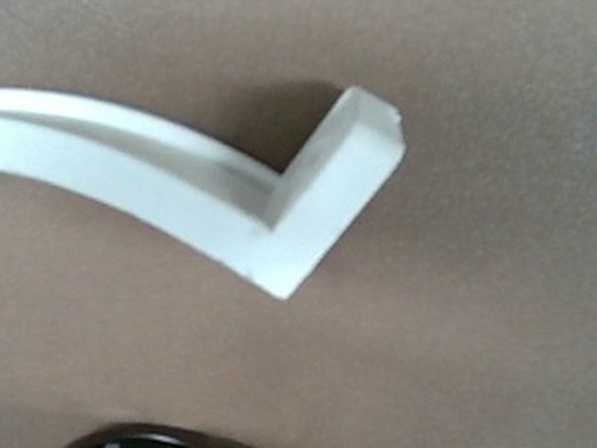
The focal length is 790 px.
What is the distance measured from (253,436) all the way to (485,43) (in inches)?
2.90

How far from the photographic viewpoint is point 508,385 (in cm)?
13.6

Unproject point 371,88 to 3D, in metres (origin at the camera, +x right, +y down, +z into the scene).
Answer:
(0.011, -0.020, 0.124)

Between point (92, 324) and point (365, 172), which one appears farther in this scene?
point (92, 324)

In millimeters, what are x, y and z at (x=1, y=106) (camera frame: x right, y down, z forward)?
(-45, -18, 118)

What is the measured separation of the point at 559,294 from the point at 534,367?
0.51 inches

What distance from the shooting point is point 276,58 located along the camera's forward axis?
0.401 ft

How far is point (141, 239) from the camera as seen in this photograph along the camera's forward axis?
12.9 centimetres

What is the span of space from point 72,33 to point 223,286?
0.046 meters

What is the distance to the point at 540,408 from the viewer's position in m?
0.137

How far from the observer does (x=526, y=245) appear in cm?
13.0

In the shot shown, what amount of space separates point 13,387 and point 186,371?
0.032 m

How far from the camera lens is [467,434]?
0.138m

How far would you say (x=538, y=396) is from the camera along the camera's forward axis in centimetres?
13.6

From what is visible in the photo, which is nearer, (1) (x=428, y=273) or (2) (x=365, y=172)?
(2) (x=365, y=172)

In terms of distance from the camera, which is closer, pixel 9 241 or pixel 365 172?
pixel 365 172

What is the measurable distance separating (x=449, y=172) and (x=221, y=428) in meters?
0.058

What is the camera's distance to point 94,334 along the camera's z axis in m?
0.133

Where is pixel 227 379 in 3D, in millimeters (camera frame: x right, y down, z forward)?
(-12, 27, 135)

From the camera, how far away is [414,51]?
0.122 meters
